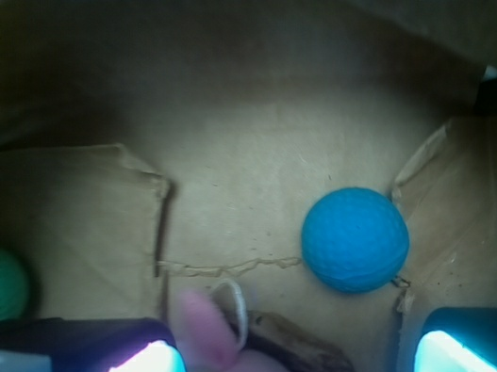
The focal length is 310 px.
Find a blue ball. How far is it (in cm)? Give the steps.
Position in the image: (356, 238)
Endpoints: (301, 240), (409, 240)
Size in pixels = 409 − 301 = 108 px
Physical size ≈ 4.0 cm
Depth = focal length × physical size / size in pixels = 310 × 4.0 / 108 = 11.5 cm
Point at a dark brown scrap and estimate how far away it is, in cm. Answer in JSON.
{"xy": [302, 344], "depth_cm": 12.2}
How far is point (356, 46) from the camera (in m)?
0.124
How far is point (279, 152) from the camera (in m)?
0.138
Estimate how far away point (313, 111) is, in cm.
13.6
